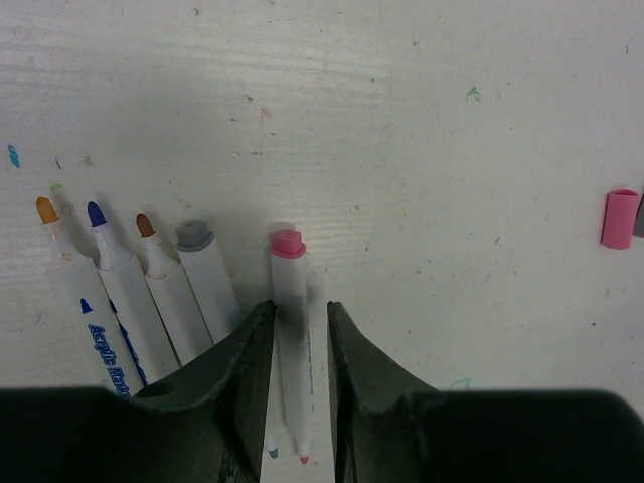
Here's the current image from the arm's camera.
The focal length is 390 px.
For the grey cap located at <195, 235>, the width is 0.01 m.
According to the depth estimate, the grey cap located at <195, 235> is 0.13 m from the camera.
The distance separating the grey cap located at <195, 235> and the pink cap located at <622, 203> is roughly 0.21 m.
